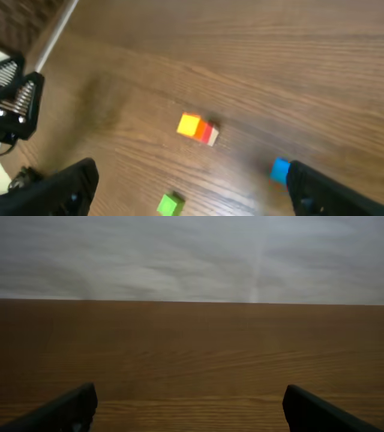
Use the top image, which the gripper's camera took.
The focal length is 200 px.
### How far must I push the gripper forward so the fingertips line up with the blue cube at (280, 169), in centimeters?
10.6 centimeters more.

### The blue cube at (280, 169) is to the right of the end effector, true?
yes

